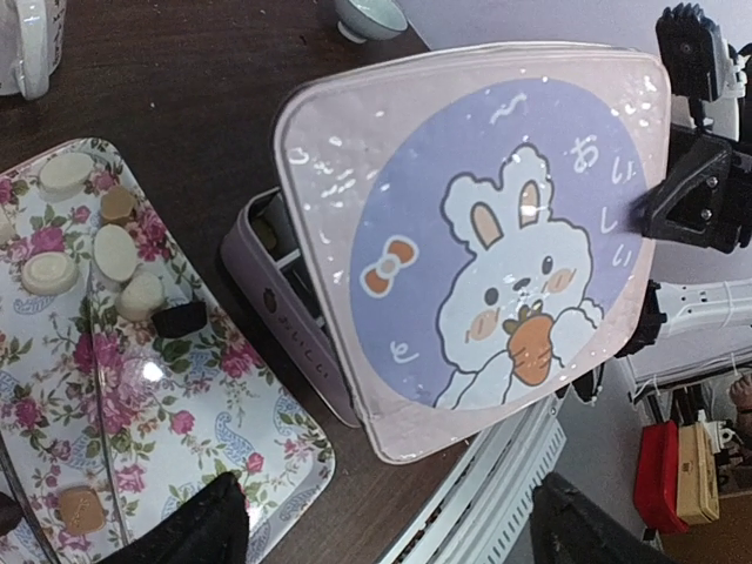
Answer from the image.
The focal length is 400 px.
If this image were projected onto a see-through screen, is the tray at pixel <215, 414> on the left or right for viewers on the projector's side?

left

If you counted objects on each side of the photo's vertical midline, which side's count, right or left, would include the tray at pixel <215, 414>?

left

